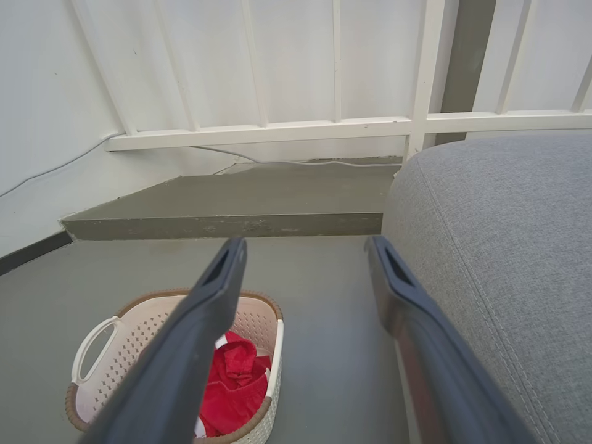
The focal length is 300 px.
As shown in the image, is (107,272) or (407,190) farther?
(107,272)

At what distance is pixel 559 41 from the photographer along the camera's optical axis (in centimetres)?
69.9

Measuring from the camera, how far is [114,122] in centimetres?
85.6

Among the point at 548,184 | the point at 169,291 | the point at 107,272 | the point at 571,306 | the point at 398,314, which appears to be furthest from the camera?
the point at 107,272

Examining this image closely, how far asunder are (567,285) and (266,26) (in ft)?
3.122

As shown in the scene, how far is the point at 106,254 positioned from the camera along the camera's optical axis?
0.854 m

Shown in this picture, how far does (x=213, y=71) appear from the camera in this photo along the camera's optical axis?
960mm

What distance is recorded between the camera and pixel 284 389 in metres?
0.508

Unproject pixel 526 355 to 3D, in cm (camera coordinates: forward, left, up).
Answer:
(20.8, -16.2, -9.4)

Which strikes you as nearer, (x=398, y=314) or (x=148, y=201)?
(x=398, y=314)

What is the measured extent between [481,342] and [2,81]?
3.378 feet

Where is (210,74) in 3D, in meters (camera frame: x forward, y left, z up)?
(0.956, 0.272, 0.472)

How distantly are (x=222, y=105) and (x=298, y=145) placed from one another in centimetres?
29.0

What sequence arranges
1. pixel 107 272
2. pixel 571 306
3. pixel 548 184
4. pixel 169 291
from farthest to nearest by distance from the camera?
pixel 107 272
pixel 169 291
pixel 548 184
pixel 571 306

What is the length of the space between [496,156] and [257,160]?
82.3 centimetres

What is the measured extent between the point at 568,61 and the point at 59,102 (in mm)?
1295

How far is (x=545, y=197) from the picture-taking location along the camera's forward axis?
12.18 inches

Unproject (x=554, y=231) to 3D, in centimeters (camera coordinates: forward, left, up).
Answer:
(27.2, -23.8, -0.9)

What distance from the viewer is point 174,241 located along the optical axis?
87.1cm

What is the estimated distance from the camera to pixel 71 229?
899 millimetres

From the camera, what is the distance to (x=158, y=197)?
0.945 metres

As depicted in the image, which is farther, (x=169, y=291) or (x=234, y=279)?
(x=169, y=291)

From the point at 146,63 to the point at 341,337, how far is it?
886 mm
